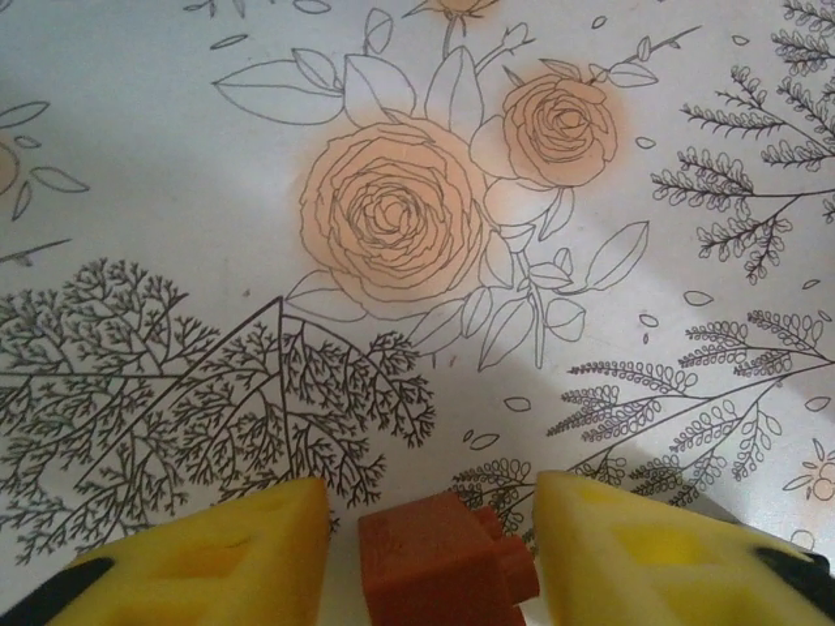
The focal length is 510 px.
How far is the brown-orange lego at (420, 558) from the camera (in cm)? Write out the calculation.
Physical size ~ 2.5 cm
Edges: (360, 558), (531, 558)
Size in the image = 531 - 360 = 171 px
Depth = focal length * physical size / size in the image = 510 * 2.5 / 171 = 7.5 cm
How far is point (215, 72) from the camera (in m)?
0.102
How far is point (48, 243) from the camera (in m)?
0.095
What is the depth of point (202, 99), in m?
0.101
